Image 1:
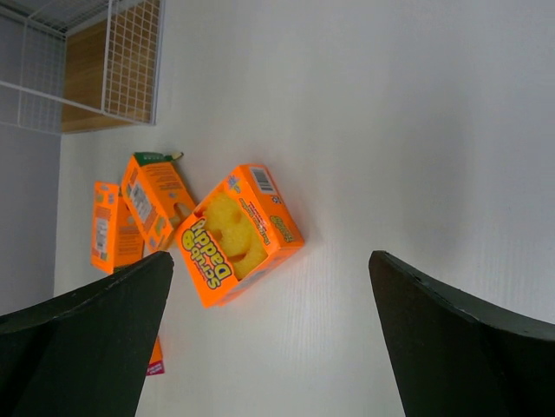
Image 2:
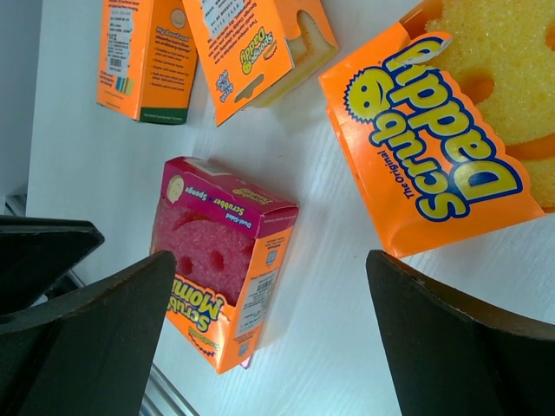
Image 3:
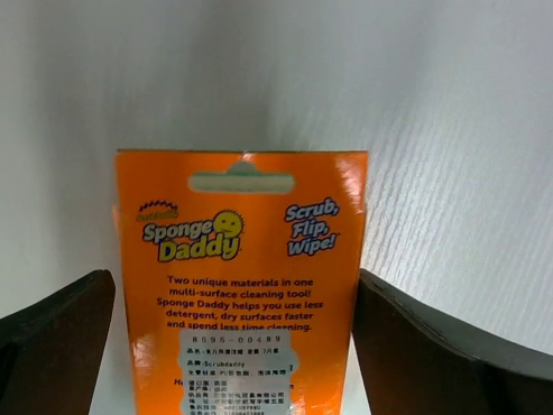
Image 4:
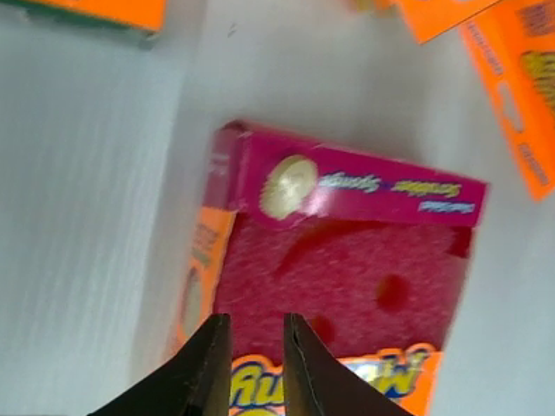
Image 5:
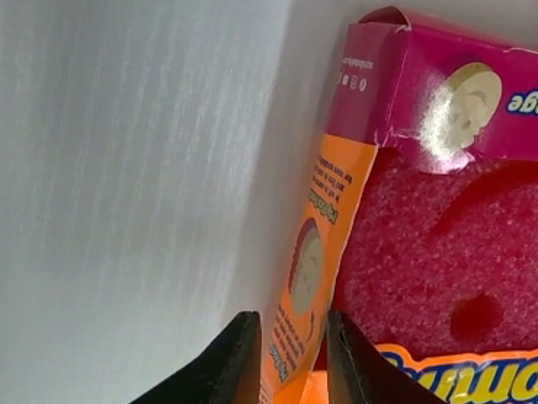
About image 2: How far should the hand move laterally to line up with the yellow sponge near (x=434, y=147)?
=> Seen from the wrist camera, the yellow sponge near (x=434, y=147) is offset from the fingertips by 7.2 cm to the right.
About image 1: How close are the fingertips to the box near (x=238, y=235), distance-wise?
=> The separation between the fingertips and the box near (x=238, y=235) measures 21.3 cm.
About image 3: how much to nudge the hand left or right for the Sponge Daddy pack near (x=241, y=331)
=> For the fingers to line up with the Sponge Daddy pack near (x=241, y=331), the hand should shift 0.4 cm to the right.
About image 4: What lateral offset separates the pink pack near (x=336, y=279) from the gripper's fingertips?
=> The left-right offset of the pink pack near (x=336, y=279) with respect to the end effector is 3.0 cm to the right.
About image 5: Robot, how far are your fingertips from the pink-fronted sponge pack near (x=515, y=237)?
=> From the fingertips, the distance to the pink-fronted sponge pack near (x=515, y=237) comes to 6.2 cm.
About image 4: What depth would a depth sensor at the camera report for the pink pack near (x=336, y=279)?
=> The range from the camera to the pink pack near (x=336, y=279) is 20.3 cm.
